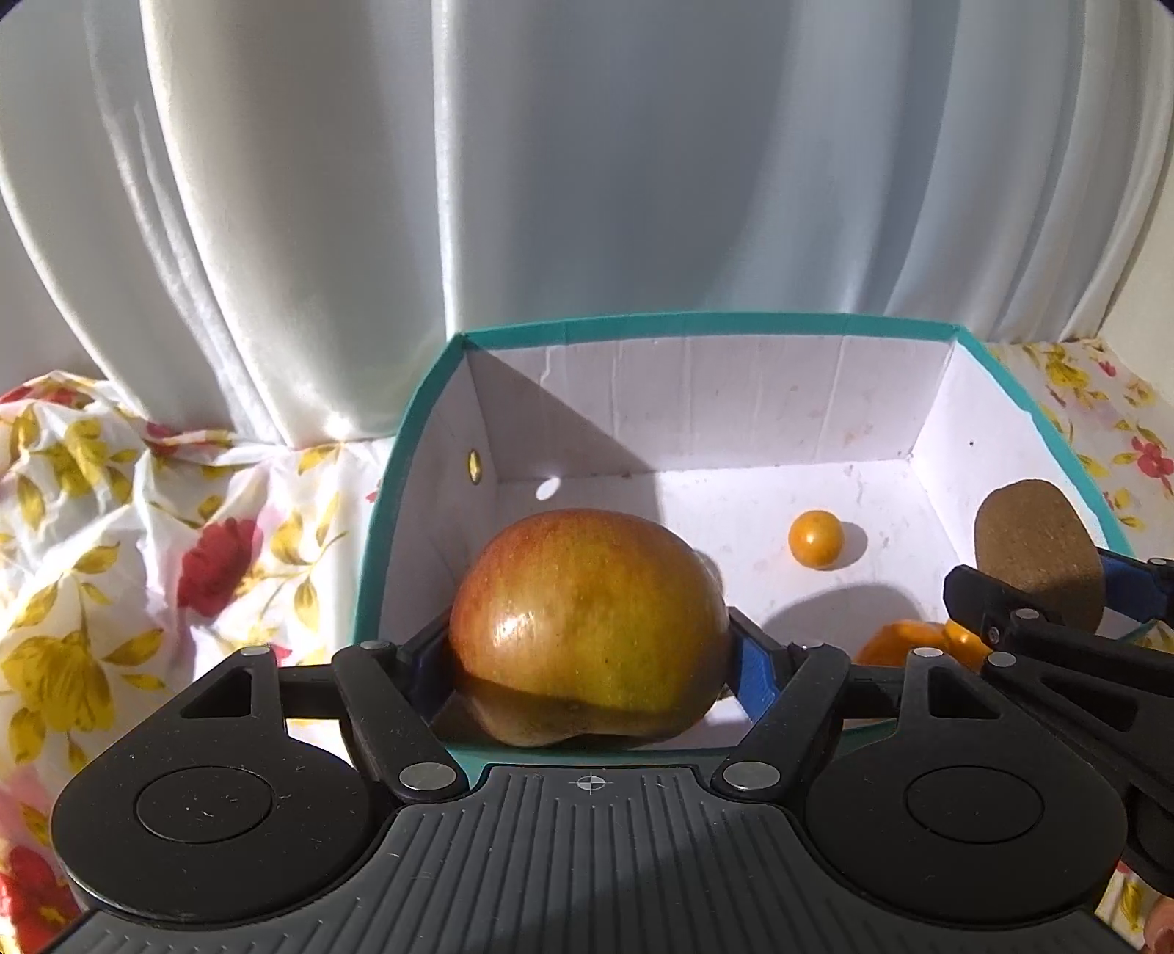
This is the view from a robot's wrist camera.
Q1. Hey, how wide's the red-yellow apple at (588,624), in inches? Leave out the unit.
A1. 2.3

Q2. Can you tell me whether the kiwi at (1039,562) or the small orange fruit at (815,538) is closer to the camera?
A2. kiwi

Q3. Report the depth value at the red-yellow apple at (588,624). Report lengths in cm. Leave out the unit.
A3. 9.8

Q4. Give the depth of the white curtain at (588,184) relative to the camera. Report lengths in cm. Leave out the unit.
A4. 28.4

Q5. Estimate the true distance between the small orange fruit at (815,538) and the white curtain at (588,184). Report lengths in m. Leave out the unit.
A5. 0.232

